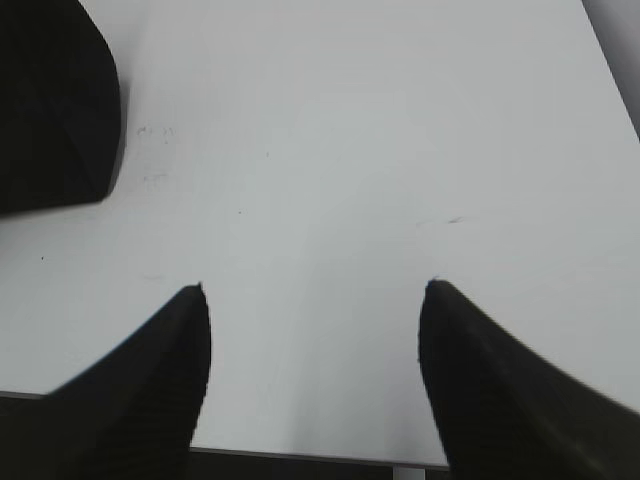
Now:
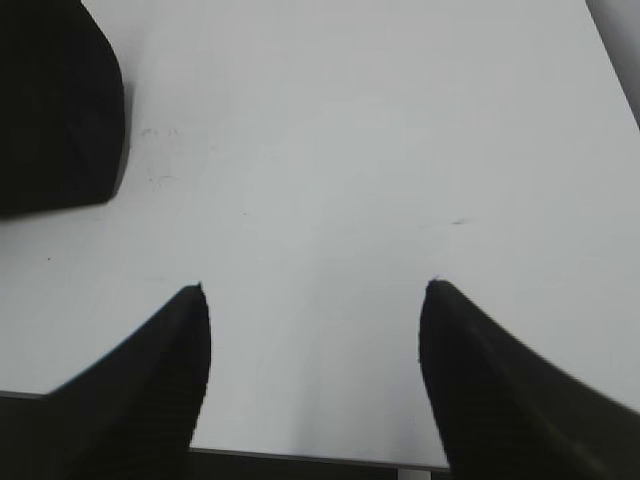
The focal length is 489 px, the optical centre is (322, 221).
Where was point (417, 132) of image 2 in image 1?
[414, 131]
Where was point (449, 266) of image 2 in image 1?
[447, 264]
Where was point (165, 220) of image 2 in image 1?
[161, 219]
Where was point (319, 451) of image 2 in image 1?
[316, 451]
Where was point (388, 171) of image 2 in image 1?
[385, 170]
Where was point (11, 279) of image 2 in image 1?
[5, 278]
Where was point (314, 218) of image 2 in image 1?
[311, 217]
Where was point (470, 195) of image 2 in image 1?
[467, 194]
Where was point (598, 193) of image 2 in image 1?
[595, 192]
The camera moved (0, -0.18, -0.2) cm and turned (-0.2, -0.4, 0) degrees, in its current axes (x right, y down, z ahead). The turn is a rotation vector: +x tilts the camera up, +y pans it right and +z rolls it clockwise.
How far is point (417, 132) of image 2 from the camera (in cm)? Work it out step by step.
Same point in image 1: (414, 131)
Lens distortion: small
With the camera's turn undone = (414, 131) rotated by (0.2, 0.4, 0) degrees = (418, 129)
Disparity in y = 129 - 132 = -3 px, too small to triangulate
Depth ≈ 43.2 cm
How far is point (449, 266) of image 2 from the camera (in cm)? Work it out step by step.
Same point in image 1: (447, 264)
Lens distortion: small
With the camera's turn undone = (447, 264) rotated by (0.2, 0.4, 0) degrees = (451, 262)
Disparity in y = 262 - 266 = -4 px, too small to triangulate
Depth ≈ 35.8 cm
